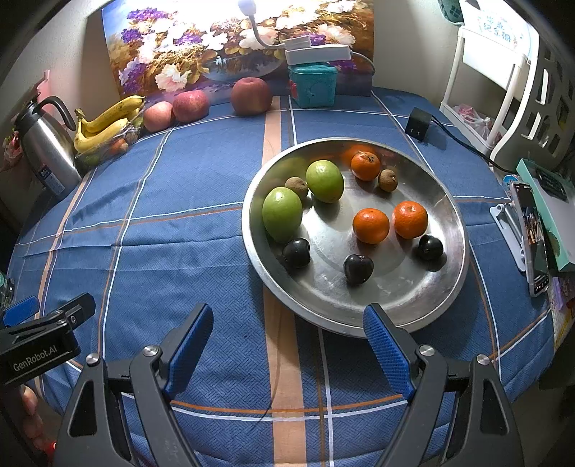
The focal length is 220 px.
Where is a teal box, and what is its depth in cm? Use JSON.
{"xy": [312, 81], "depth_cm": 30.6}
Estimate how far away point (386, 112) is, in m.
0.349
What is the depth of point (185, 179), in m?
0.274
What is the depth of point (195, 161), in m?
0.293
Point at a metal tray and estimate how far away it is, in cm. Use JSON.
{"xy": [414, 291], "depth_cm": 18.2}
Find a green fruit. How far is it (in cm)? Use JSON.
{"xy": [324, 179], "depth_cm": 21.3}
